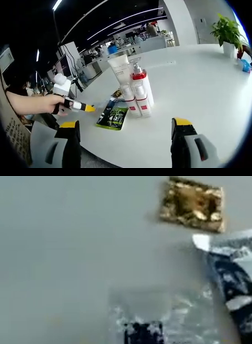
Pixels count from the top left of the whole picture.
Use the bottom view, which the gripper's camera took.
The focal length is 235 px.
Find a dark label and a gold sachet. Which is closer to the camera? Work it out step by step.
Dark label: at (156, 333), depth ~ 12.6 cm
Gold sachet: at (192, 203), depth ~ 22.7 cm
Compare the depths: 12.6 < 22.7
Closer: dark label
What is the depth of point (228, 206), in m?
0.234
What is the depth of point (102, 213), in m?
0.211
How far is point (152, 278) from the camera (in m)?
0.179
